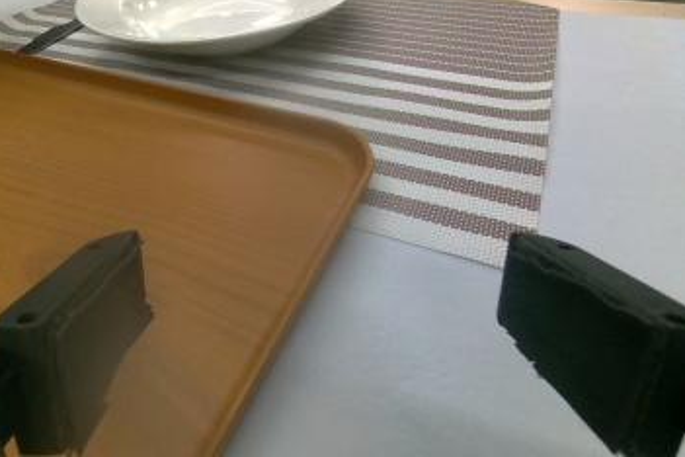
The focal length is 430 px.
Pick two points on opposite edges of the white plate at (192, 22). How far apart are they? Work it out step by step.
Real size ≈ 15.0 cm
Edge pixels: (80, 21), (309, 21)
Size in pixels = 309 − 80 = 229 px
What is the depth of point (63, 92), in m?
0.270
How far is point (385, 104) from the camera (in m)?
0.243
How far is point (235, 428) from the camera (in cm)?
12.7
